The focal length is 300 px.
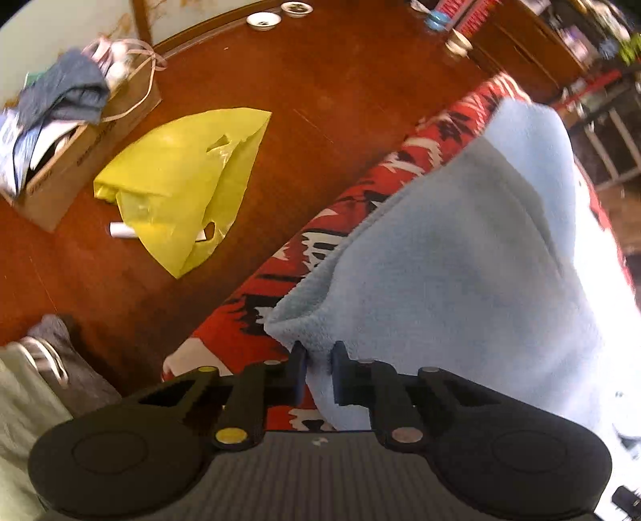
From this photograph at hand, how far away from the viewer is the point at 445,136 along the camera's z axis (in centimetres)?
23.5

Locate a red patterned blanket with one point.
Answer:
[281, 281]

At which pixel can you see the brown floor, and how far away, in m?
[320, 80], 0.838 m

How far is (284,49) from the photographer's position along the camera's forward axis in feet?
2.742

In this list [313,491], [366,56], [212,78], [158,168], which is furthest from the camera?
[366,56]

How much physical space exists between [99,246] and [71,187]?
186mm

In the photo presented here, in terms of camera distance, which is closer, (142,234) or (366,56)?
(142,234)

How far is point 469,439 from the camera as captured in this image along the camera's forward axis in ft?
0.171

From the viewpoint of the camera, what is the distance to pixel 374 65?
0.914m

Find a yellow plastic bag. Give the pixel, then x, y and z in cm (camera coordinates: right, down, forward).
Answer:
(181, 171), at (-26.8, -20.6, 50.2)

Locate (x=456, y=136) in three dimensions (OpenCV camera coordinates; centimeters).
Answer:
(12.8, -13.6, 23.9)

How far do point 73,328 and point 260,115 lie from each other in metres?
0.678

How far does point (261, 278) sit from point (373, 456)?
0.448 ft

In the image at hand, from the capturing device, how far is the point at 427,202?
0.176 meters

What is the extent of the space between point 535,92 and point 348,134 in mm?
1134

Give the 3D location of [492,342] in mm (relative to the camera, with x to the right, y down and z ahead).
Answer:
(103, 38, 156)

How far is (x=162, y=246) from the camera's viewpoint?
559mm

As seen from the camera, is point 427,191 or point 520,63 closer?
point 427,191

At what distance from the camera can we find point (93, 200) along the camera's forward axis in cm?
60.9

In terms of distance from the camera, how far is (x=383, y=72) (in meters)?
0.915
